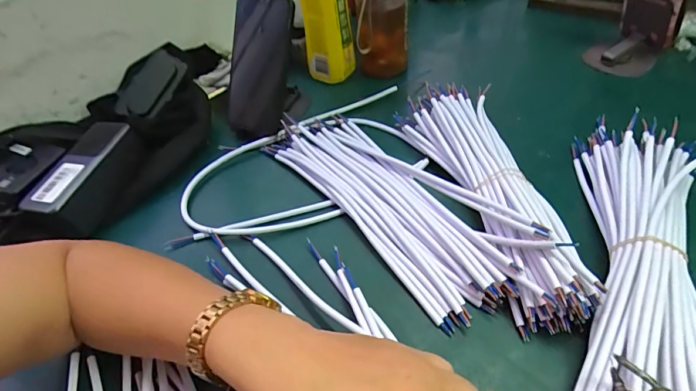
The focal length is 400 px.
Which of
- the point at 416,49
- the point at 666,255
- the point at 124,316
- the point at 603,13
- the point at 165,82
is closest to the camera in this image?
the point at 124,316

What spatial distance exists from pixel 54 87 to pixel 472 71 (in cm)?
60.4

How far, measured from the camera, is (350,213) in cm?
41.3

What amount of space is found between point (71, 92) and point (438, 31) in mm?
710

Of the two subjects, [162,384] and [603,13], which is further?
[603,13]

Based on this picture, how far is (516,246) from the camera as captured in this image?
32.6 centimetres

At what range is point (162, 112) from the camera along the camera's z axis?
49.8cm

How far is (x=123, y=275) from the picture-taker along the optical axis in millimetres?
284

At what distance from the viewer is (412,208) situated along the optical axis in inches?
15.92

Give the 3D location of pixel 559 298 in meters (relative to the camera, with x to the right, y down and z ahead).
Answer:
(0.156, 0.076, 0.293)

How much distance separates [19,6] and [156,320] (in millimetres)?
405

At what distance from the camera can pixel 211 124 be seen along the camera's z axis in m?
0.518

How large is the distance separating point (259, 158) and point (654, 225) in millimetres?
404

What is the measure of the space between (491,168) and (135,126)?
402 millimetres

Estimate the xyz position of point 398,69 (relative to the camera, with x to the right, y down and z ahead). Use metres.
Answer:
(0.076, -0.192, 0.605)

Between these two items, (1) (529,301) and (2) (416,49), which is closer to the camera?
(1) (529,301)

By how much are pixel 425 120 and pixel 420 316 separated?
247 millimetres

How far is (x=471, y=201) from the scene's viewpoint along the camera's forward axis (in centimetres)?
36.8

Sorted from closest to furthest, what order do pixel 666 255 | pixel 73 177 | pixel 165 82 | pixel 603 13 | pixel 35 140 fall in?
pixel 666 255 → pixel 73 177 → pixel 35 140 → pixel 165 82 → pixel 603 13

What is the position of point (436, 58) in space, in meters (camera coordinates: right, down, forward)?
(0.132, -0.205, 0.596)

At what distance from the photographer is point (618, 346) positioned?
0.265 meters

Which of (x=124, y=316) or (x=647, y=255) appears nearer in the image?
(x=124, y=316)

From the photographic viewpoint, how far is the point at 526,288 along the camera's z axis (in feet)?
1.006
